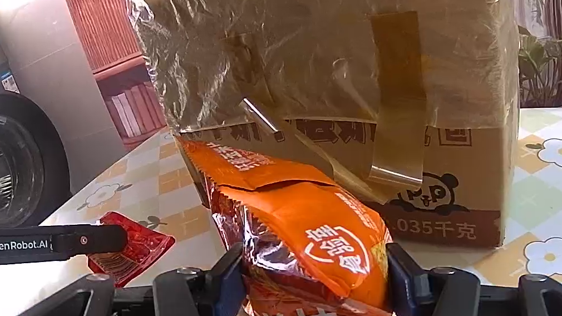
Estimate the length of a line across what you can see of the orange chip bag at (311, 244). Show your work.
True size ≈ 4.5 cm
Endpoints: (245, 273), (379, 216)
Apparent size = sqrt((379 - 245)^2 + (273 - 216)^2) = 146 px
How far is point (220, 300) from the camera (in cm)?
9.3
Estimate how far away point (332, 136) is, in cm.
28.1
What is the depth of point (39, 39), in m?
1.065
